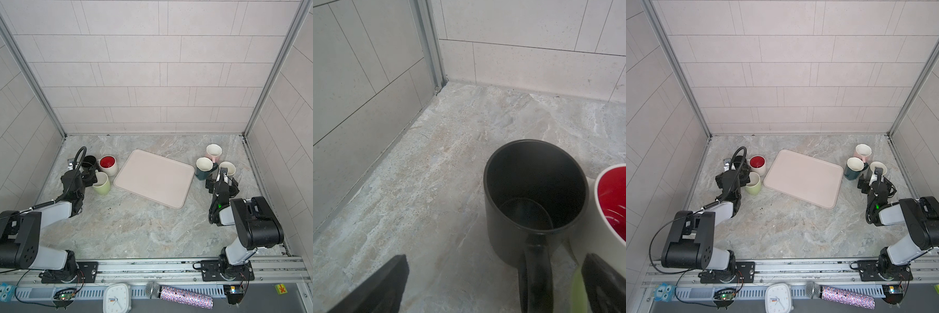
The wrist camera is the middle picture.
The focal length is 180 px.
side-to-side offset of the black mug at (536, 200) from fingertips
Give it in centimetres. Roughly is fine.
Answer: 5 centimetres to the right
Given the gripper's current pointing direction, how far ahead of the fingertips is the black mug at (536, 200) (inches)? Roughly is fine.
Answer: 5 inches
